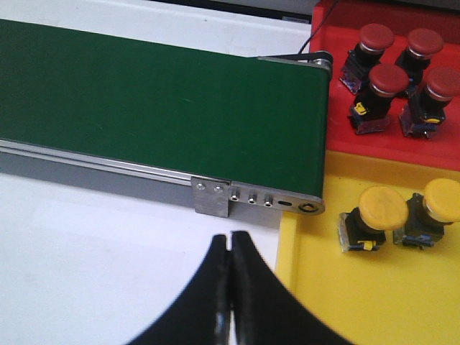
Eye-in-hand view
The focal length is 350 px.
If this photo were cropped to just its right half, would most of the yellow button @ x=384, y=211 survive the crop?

yes

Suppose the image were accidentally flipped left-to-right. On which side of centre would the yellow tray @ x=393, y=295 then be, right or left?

left

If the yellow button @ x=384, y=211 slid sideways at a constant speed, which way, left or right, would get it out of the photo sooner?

right

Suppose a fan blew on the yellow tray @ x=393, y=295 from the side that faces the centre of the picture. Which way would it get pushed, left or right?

right

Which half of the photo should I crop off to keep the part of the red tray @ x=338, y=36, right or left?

left

